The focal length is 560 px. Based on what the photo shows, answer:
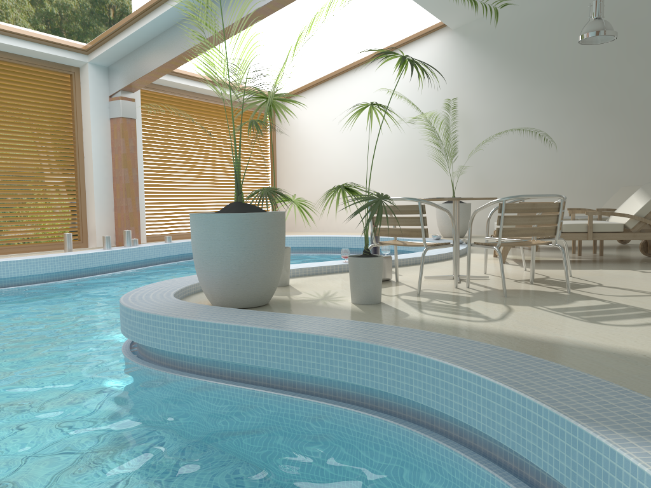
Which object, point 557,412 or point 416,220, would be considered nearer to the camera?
point 557,412

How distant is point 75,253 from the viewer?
299 inches

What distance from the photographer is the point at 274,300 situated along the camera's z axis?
13.5 feet

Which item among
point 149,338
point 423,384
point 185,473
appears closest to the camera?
point 185,473

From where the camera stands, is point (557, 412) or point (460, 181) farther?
point (460, 181)

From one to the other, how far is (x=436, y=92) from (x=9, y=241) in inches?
329

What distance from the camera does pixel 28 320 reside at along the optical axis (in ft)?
15.8

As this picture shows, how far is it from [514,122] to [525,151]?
60 centimetres

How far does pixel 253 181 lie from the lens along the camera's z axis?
1360 cm

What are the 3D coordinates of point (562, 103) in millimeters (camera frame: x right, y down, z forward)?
(4379, -2597, 10398)

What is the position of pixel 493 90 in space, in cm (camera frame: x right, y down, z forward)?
(329, -301, 1105)

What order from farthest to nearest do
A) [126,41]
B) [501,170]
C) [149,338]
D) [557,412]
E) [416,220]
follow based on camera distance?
[501,170], [126,41], [416,220], [149,338], [557,412]

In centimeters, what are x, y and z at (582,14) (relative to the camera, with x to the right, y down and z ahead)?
(461, -412, 1012)

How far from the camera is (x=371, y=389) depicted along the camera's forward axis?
2.64 meters

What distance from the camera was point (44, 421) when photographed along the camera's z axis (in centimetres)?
253

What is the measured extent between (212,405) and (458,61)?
10.3m

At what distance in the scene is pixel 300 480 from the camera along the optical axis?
1954mm

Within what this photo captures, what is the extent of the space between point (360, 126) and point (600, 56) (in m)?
4.93

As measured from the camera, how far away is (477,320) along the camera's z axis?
3.29 meters

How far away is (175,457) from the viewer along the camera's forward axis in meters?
2.15

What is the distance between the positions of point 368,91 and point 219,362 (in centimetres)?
1030

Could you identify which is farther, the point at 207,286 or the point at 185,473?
the point at 207,286

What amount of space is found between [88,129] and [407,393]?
28.1 ft
